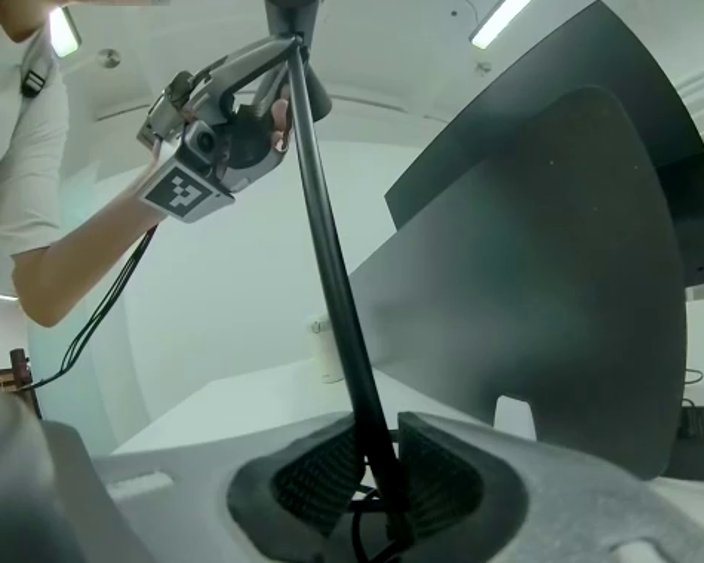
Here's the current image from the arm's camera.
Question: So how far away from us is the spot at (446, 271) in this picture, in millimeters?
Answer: Roughly 219 millimeters

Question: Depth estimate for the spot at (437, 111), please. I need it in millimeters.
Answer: Roughly 2637 millimeters

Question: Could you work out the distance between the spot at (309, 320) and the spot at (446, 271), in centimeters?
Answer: Roughly 39.5 centimeters

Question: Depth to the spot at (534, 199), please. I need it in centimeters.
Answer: Roughly 11.5 centimeters

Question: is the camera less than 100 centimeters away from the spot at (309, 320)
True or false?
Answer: True

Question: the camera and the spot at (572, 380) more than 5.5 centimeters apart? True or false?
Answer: True

